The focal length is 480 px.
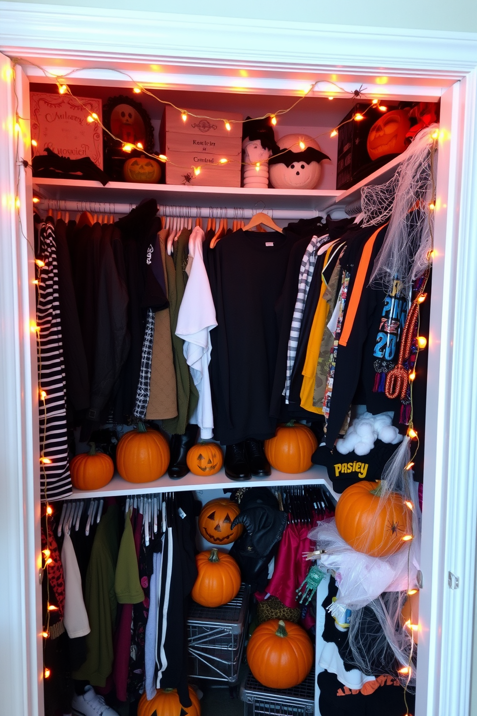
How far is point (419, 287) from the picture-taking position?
4.57ft

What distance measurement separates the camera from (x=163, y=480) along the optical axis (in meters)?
2.11

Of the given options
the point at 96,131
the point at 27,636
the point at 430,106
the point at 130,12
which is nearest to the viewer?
the point at 130,12

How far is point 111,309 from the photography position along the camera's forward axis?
1.84 meters

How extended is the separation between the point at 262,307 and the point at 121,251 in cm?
63

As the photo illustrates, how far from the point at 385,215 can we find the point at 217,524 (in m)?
1.54

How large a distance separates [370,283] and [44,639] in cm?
167

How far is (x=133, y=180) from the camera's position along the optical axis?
6.72 feet

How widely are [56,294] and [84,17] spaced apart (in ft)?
3.03

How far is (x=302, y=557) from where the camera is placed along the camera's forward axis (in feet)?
7.16

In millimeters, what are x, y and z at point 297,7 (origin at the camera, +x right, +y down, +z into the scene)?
(126, -743, 1010)

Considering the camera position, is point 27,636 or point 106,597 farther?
point 106,597

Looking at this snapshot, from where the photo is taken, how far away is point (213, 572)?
2152mm

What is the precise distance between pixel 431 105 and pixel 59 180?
1426 mm

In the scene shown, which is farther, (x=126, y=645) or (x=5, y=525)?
(x=126, y=645)

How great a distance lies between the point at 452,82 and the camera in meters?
1.09

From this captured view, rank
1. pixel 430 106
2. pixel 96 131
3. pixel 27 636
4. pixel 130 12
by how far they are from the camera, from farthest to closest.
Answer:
pixel 96 131, pixel 430 106, pixel 27 636, pixel 130 12

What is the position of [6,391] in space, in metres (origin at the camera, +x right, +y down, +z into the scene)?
(-0.53, 0.08, 1.08)

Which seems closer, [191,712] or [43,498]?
[43,498]

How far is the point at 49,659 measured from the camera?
175 centimetres

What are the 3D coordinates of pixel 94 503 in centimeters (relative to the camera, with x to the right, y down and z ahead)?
(-65, 66, 217)

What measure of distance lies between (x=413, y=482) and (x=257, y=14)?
1.35 m

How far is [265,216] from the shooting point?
6.88ft
